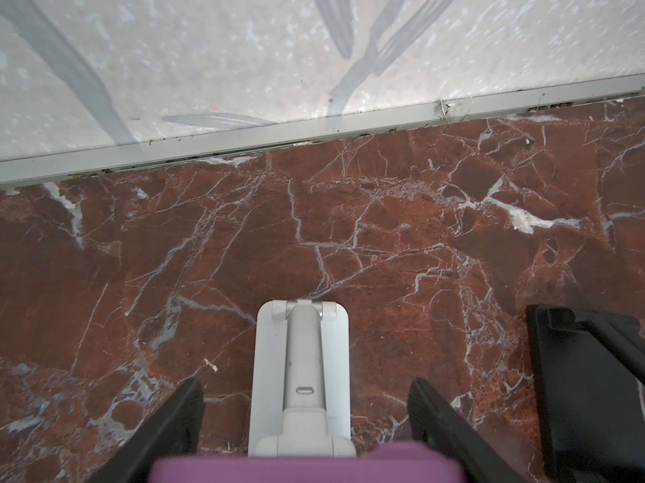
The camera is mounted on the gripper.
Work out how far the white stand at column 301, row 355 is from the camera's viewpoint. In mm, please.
Looks like 153 millimeters.

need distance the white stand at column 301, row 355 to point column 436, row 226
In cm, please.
Around 15.7 centimeters, point to point.

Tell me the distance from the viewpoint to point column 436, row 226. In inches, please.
Its depth is about 9.4 inches.

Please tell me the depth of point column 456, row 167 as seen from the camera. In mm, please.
The depth is 257 millimeters.

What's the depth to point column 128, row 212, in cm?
Somewhere near 21.2 centimeters.

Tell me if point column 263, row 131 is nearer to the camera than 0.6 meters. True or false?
True

